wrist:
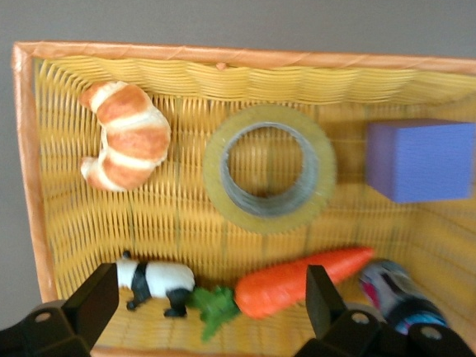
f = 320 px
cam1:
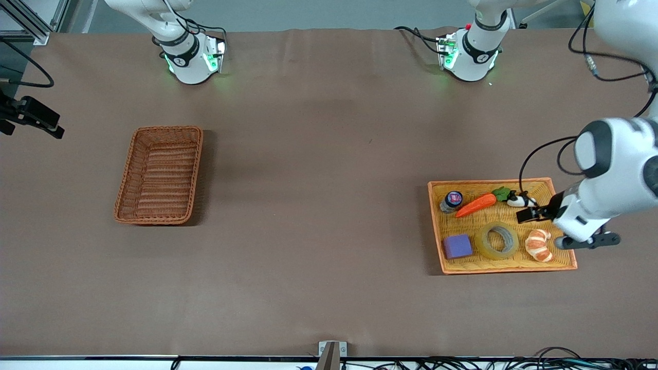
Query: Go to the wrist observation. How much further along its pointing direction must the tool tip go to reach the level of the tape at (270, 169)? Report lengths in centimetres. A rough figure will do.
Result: 16
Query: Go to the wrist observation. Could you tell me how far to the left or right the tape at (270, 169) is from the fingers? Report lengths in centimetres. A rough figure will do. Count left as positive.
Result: -5
